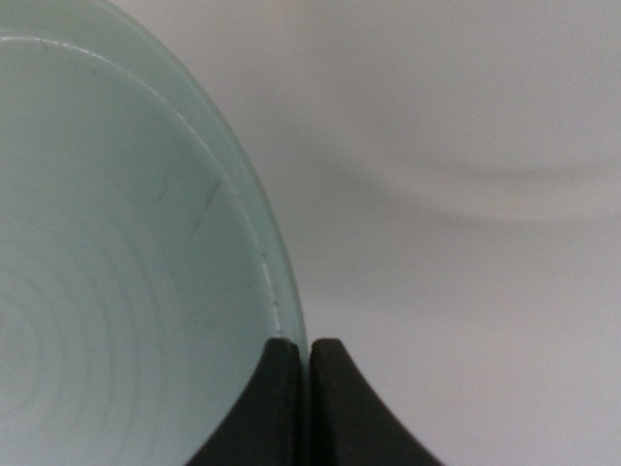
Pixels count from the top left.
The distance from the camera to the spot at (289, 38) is 10.0 inches.
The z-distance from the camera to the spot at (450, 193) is 9.3 inches.
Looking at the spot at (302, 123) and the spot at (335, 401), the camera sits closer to the spot at (335, 401).
